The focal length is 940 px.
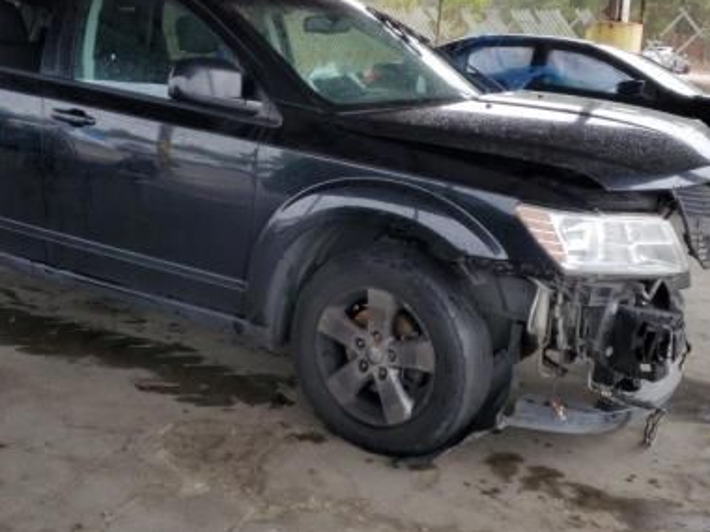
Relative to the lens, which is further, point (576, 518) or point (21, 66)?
point (21, 66)

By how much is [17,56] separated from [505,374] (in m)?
2.54

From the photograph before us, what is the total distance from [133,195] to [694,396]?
2601 mm

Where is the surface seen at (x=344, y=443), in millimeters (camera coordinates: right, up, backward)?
(-41, -653, -3544)

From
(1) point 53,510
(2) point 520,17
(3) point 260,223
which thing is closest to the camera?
(1) point 53,510

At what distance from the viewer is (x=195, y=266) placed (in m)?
3.73

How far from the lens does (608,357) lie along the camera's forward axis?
325 cm

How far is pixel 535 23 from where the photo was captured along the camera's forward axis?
15791 millimetres

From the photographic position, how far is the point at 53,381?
3.93 m

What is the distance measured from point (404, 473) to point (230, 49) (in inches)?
67.8

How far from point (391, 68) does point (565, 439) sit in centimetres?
170

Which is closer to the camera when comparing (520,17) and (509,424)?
(509,424)

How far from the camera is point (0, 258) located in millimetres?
4317

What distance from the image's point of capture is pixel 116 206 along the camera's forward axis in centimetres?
386

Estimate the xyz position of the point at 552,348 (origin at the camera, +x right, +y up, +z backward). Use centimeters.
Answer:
(68, -28, -335)

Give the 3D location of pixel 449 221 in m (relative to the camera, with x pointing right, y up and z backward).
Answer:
(0.31, 0.15, -3.18)

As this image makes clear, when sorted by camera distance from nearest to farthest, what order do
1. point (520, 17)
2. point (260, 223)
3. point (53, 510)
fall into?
point (53, 510)
point (260, 223)
point (520, 17)

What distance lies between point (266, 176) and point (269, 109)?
26 cm

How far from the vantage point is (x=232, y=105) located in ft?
11.6

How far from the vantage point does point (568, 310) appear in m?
3.19

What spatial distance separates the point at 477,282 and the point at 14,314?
264 cm

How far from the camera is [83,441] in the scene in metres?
3.42
